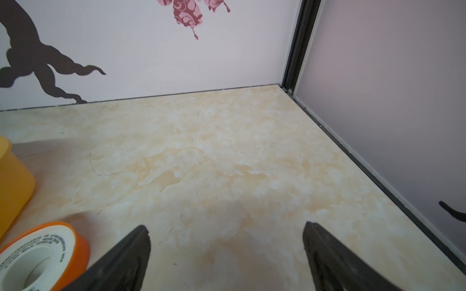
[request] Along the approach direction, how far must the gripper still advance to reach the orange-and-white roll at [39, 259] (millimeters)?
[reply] 32
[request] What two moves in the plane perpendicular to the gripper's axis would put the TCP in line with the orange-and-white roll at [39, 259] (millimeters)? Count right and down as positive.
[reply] [-189, 84]
